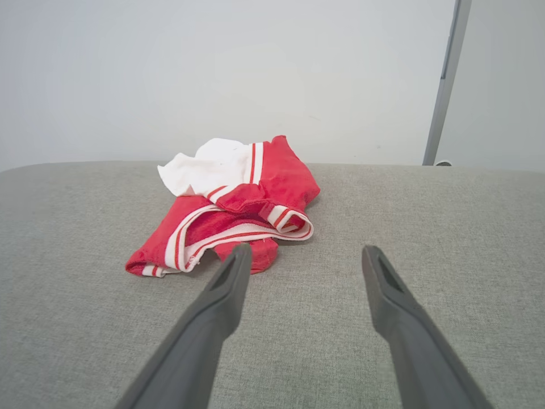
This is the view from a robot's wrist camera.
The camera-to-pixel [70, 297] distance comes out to 10.3 inches.
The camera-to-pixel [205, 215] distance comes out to 10.8 inches.
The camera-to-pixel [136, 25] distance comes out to 23.5 inches.
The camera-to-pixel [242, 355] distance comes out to 7.9 inches.
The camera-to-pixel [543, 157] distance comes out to 22.4 inches.
